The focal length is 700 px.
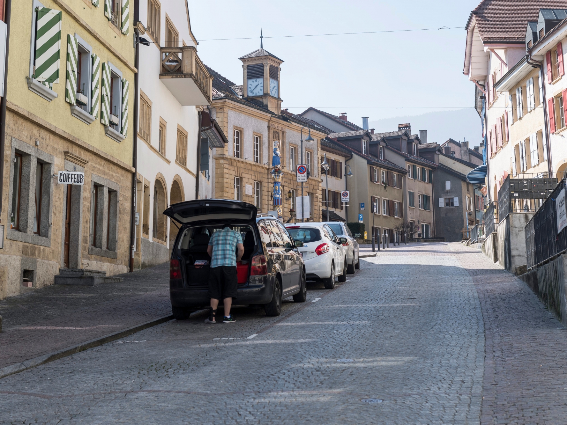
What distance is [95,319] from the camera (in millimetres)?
11429

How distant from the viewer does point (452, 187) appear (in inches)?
3061

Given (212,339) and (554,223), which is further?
(554,223)

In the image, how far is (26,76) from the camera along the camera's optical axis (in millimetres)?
14830

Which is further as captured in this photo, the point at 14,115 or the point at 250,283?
the point at 14,115

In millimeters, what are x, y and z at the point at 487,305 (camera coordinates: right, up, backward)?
(3691, -1689, -12583)

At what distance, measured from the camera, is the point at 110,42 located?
20115 millimetres

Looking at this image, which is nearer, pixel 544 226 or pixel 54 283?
pixel 544 226

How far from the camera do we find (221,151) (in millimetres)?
43874

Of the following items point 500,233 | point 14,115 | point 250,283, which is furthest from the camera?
point 500,233

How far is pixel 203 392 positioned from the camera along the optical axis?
6193 millimetres

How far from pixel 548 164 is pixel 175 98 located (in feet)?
54.4

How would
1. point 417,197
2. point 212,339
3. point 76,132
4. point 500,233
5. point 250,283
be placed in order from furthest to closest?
1. point 417,197
2. point 500,233
3. point 76,132
4. point 250,283
5. point 212,339

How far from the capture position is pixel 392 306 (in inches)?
488

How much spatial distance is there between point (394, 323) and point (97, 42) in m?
12.7

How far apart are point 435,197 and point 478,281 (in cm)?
6259

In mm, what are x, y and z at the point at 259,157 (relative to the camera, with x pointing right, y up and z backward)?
(-1638, 3759, -47638)

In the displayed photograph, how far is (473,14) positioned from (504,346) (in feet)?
113

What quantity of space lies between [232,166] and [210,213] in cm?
3327

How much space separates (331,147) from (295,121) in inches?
403

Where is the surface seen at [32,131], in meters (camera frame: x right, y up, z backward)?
(-5.44, 1.75, -15.13)

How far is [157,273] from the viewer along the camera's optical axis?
21.3 metres

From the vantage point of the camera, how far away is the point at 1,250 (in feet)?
44.8
